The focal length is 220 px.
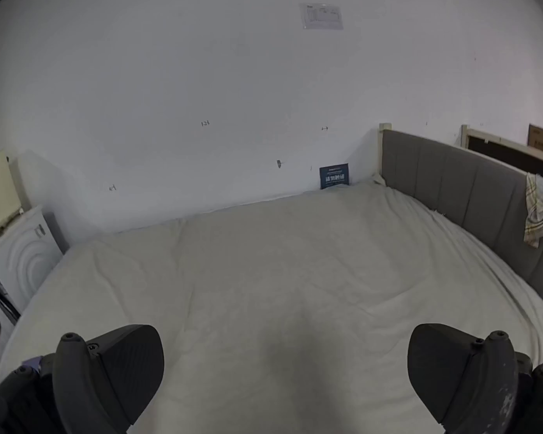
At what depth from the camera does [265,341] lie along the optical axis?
457 mm

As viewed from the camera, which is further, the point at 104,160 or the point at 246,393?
the point at 104,160

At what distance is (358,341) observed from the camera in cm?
41.3

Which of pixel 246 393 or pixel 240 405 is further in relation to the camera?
pixel 246 393

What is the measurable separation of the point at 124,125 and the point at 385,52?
1.490m

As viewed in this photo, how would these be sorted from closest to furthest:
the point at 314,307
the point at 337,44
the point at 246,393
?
1. the point at 246,393
2. the point at 314,307
3. the point at 337,44

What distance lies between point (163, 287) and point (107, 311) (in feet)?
0.739

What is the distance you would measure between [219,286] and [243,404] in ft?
1.186

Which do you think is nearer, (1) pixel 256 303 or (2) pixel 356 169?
(1) pixel 256 303

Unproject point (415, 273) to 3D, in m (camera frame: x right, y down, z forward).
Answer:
(0.406, 0.162, 0.524)

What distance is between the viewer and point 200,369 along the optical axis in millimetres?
404

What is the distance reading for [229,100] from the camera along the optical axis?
0.984 meters

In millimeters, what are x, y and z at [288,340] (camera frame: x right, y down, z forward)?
(36, 281, 452)

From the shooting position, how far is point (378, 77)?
98.6 cm

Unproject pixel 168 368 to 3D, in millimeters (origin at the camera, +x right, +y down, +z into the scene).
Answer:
(-247, 352, 404)

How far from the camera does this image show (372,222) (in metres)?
0.788

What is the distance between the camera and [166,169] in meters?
1.086

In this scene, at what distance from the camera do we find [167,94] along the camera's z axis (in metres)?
0.922

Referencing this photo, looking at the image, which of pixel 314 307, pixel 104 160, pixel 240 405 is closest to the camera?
pixel 240 405

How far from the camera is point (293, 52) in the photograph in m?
0.904

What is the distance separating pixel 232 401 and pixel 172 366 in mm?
171

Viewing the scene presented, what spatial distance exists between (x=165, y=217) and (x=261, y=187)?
582 millimetres

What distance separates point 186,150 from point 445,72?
1719 millimetres
